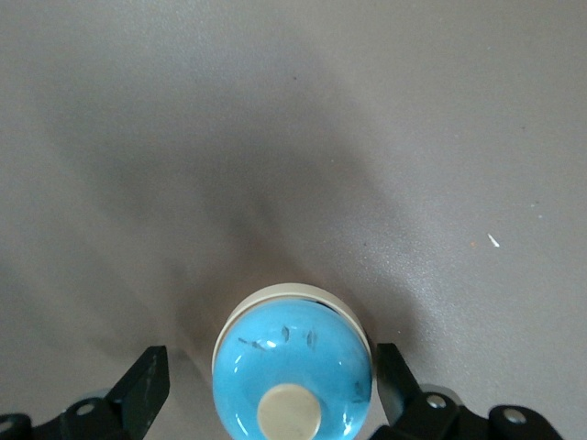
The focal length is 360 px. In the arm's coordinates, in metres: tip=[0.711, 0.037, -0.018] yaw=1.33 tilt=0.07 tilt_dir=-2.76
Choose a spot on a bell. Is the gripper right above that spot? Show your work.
Bell: pixel (292, 368)
Spot straight below the gripper: (272, 350)
Gap right in the image: about 0.011 m
Gap up in the image: about 0.016 m (measured parallel to the ground, though from here the point appears below the landing spot)
Image right, in the arm's axes = (cos(yaw), sin(yaw)) = (cos(1.33), sin(1.33)) = (0.238, 0.971)
Image up, in the arm's axes = (-sin(yaw), cos(yaw)) = (-0.971, 0.238)
Move = gap right * image right + gap up * image up = 0.011 * (0.238, 0.971) + 0.016 * (-0.971, 0.238) = (-0.013, 0.014) m
Goal = tip + move = (0.711, 0.037) + (-0.013, 0.014) = (0.698, 0.051) m
Length of the move = sqrt((-0.013)^2 + 0.014^2) = 0.019 m
Lined up (within 0.02 m)? 0.019 < 0.02, so yes
